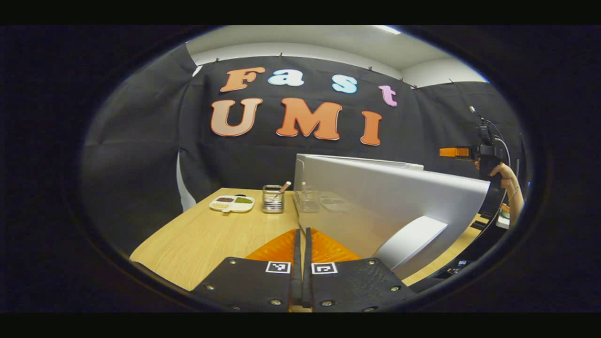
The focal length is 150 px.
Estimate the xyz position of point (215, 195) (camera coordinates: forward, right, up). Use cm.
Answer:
(60.1, -38.9, -12.4)

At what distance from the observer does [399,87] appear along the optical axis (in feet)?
2.933

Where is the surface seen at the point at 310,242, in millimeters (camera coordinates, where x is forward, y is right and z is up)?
(112, 9, -66)

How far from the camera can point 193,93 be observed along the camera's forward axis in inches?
28.56

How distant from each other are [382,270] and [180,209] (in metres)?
1.169

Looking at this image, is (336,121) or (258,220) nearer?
(258,220)

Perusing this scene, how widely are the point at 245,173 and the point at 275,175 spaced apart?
18.5 centimetres

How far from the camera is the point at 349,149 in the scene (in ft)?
2.989

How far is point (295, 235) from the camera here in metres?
0.127

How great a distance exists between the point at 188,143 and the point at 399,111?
1.579 metres

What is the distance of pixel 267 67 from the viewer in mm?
762

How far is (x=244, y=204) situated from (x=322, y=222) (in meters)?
0.360

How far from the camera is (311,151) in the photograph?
87.8cm

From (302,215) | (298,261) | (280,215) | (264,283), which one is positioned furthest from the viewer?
(280,215)

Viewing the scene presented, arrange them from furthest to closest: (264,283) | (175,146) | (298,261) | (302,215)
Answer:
(175,146)
(302,215)
(298,261)
(264,283)

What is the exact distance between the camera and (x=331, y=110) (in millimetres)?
846

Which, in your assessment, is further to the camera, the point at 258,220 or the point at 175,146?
the point at 175,146

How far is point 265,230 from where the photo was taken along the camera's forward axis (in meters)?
0.388

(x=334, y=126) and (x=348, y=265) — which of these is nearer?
(x=348, y=265)

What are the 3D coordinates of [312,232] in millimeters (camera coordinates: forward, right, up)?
(135, 12, -66)

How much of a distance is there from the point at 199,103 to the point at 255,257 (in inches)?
44.90

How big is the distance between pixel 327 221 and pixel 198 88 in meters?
1.214

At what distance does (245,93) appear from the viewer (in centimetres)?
76.3
